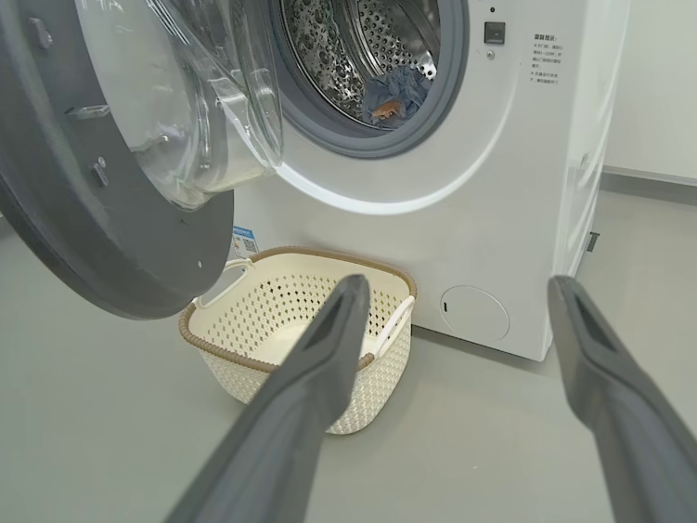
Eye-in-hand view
more distant of the point at x=458, y=369 / the point at x=285, y=326: The point at x=285, y=326.
spatial distance the point at x=285, y=326 to the point at x=393, y=519: 35.3 centimeters.
point-to-point distance the point at x=620, y=301–the point at x=293, y=297: 54.8 centimeters.
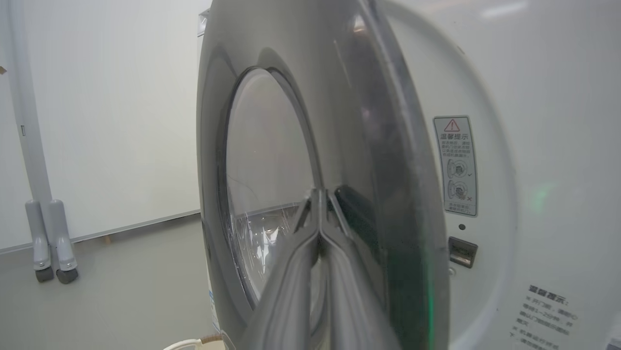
more distant of the point at x=515, y=59 / the point at x=487, y=325: The point at x=487, y=325.
spatial distance the point at x=530, y=185 to the point at x=515, y=59: 7.1 centimeters.
point-to-point distance the point at x=138, y=237–the point at x=487, y=325: 121.6 centimeters.
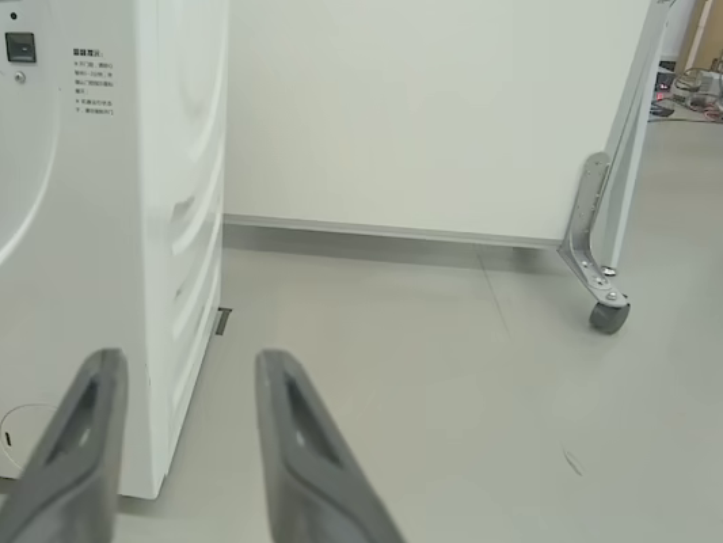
more distant of the point at x=233, y=42 / the point at x=422, y=515: The point at x=233, y=42.
spatial distance the point at x=233, y=42 to the point at x=551, y=64: 44.8 centimeters.
point-to-point distance the point at x=632, y=125–the point at x=422, y=515: 69.3 centimeters.
